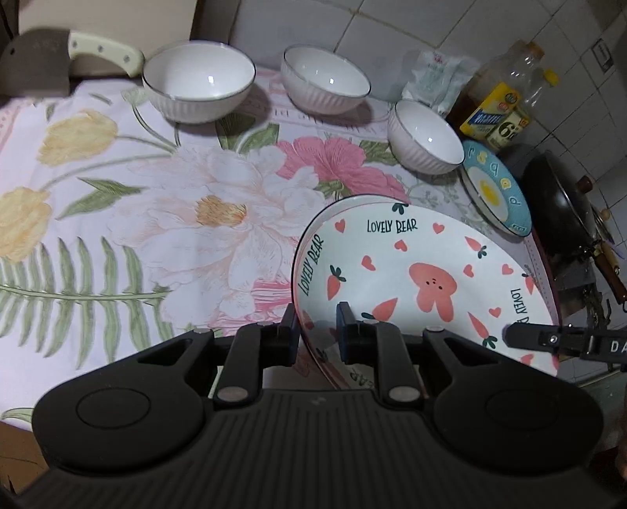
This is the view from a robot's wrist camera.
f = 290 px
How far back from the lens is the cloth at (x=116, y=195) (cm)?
21.2
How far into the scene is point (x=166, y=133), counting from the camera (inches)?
10.2
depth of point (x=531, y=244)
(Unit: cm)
45.5
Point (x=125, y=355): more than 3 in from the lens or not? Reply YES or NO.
YES
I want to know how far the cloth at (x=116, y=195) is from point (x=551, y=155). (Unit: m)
0.811
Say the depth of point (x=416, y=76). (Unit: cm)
37.4
